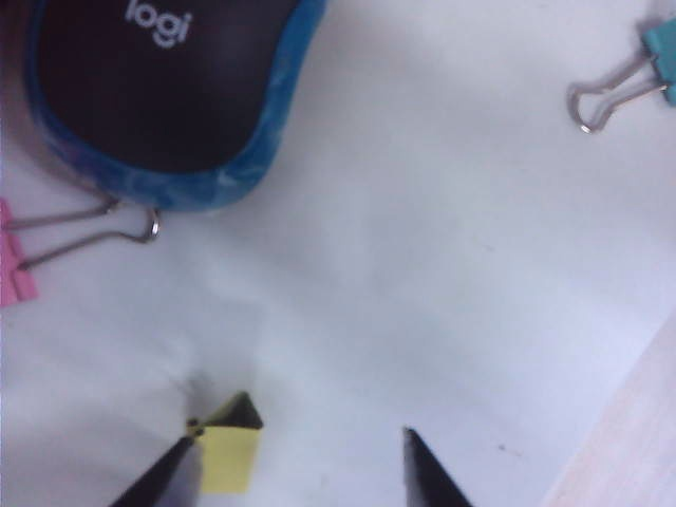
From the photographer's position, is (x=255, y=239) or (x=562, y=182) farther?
(x=562, y=182)

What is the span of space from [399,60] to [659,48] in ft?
0.273

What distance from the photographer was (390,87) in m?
0.137

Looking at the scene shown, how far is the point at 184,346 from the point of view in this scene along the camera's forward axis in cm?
12.7

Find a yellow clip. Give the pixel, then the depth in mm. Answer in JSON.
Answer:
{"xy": [228, 449], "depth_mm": 109}

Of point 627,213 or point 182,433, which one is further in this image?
point 627,213

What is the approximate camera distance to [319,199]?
5.27 inches

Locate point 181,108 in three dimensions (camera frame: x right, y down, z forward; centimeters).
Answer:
(-3.2, -2.9, 9.4)

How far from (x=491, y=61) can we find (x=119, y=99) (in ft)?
0.344

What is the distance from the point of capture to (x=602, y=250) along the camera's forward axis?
0.510ft

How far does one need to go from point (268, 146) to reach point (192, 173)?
18mm

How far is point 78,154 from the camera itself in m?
0.098

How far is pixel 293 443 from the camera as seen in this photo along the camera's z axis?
0.443ft

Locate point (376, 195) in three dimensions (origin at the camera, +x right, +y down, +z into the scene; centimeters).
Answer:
(0.9, -1.7, 13.8)

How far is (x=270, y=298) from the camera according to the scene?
13.2cm

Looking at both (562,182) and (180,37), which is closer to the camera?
(180,37)

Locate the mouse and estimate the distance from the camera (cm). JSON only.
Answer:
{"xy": [158, 95], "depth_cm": 9.2}

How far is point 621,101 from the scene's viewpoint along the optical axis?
0.154 metres
